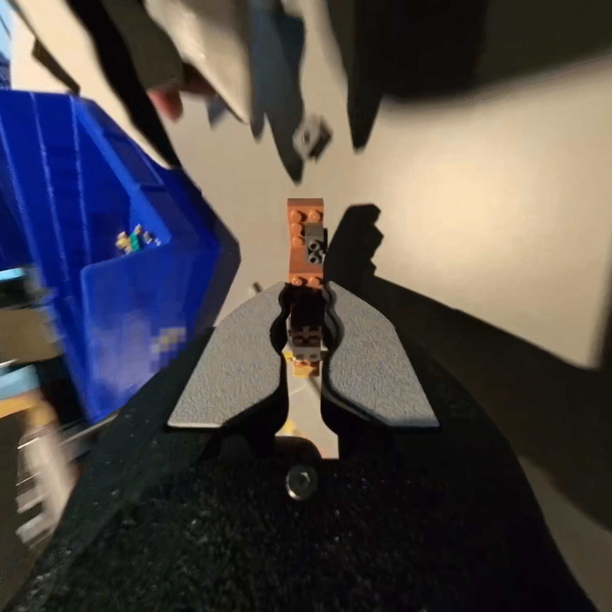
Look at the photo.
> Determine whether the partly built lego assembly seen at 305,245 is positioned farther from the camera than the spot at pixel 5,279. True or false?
false
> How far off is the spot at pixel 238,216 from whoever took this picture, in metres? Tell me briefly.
From where the picture was taken, the spot at pixel 238,216 is about 0.208 m away.
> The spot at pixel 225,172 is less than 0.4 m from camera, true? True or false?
true
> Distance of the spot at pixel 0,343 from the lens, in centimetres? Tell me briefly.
The spot at pixel 0,343 is at a depth of 135.7 cm.
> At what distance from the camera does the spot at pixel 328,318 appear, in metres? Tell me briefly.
The range from the camera to the spot at pixel 328,318 is 0.100 m.
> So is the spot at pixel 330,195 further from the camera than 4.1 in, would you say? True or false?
true
